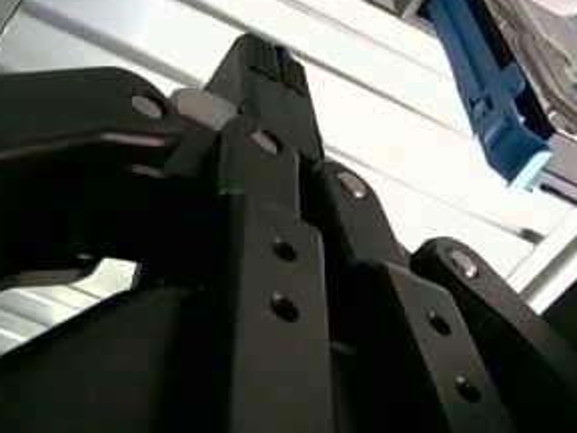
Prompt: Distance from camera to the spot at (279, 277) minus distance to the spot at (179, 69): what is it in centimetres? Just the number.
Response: -29.6

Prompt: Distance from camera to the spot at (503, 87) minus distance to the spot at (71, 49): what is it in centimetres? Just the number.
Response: -12.9

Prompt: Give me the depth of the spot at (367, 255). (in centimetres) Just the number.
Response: 11.3

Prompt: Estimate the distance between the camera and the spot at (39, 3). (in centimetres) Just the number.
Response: 36.1

